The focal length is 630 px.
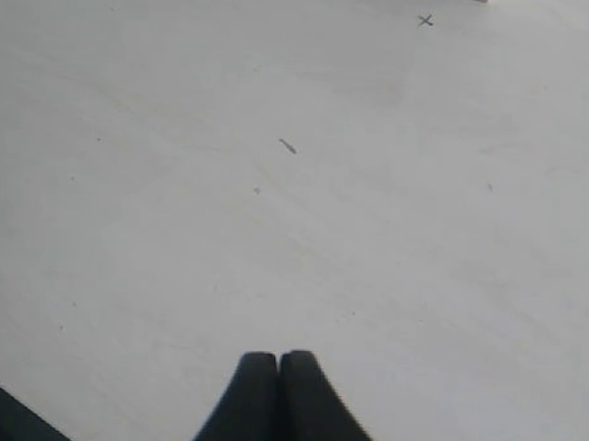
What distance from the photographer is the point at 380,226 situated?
356mm

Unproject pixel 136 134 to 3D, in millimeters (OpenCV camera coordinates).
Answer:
(-103, -56, 410)

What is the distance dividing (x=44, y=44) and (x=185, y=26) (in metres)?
0.109

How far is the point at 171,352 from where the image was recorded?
1.232ft

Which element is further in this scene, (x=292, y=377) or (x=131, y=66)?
(x=131, y=66)

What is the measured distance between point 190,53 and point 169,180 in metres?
0.085

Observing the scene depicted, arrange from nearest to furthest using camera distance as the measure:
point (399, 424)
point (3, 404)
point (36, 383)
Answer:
1. point (399, 424)
2. point (36, 383)
3. point (3, 404)

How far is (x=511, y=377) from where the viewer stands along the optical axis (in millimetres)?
324

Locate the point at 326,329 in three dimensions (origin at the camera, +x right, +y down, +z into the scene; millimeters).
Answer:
(17, 61, 353)

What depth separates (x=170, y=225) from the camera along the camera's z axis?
1.283 feet

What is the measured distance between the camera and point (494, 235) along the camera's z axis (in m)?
0.339

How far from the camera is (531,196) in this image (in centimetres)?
33.7

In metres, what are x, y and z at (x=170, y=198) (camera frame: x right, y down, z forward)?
(-0.078, -0.014, 0.395)

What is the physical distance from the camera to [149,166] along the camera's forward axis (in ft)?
1.322

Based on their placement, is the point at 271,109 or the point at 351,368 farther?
the point at 271,109

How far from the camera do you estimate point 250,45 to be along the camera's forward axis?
1.311 feet

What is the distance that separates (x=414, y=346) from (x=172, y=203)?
6.63 inches

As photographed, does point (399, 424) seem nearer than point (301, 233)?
Yes

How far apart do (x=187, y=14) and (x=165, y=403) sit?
0.810 feet

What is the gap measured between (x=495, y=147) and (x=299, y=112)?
0.114 meters

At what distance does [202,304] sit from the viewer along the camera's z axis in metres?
0.376

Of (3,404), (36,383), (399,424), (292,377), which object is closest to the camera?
(292,377)

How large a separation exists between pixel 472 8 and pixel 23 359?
0.346 m
